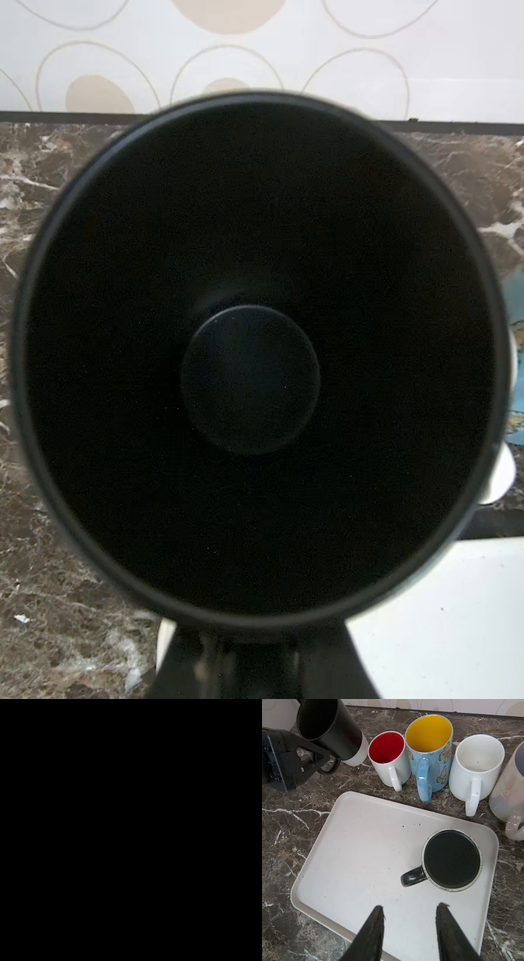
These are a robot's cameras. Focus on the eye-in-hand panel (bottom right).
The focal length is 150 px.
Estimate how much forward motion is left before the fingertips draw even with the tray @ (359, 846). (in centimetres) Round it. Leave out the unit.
22

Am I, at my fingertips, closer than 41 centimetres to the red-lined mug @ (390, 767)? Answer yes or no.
yes

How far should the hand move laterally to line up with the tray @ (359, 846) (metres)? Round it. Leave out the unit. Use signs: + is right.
-0.11

